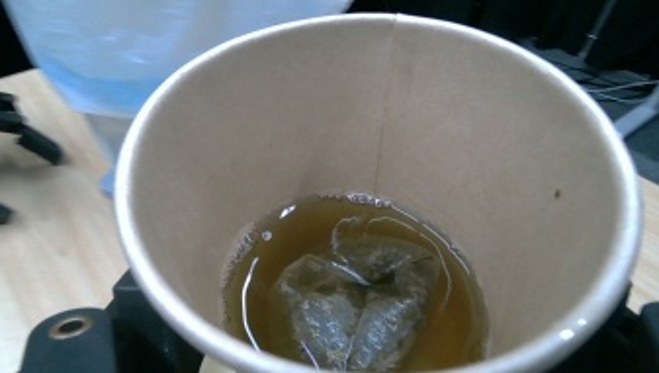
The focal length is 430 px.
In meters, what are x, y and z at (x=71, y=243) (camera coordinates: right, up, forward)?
(-0.211, -0.046, 0.336)

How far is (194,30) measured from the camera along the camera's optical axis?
0.826 feet

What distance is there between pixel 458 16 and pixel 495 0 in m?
0.16

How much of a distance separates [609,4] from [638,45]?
216 mm

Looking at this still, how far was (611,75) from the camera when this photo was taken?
193.9 cm

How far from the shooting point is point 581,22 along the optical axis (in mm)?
2016

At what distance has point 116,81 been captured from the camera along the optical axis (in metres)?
0.27

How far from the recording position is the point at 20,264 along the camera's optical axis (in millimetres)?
319

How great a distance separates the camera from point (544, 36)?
2.11 meters

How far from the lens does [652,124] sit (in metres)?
1.71

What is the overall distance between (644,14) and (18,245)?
7.364 ft

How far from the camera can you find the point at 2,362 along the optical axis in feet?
0.86

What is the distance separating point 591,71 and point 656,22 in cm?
27.0

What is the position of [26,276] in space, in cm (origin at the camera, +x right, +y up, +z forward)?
(-23.2, -6.9, 31.1)

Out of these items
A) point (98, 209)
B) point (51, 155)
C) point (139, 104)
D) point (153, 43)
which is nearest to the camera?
point (153, 43)

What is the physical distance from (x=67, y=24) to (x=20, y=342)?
21.1cm

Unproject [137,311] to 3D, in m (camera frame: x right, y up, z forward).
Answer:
(-0.031, -0.020, 0.066)

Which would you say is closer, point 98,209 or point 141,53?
point 141,53

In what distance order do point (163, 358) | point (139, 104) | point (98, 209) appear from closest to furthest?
point (163, 358) → point (139, 104) → point (98, 209)

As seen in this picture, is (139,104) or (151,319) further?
(139,104)

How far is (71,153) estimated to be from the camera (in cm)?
41.5

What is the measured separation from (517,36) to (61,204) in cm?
210.1

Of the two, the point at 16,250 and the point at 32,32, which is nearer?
the point at 32,32
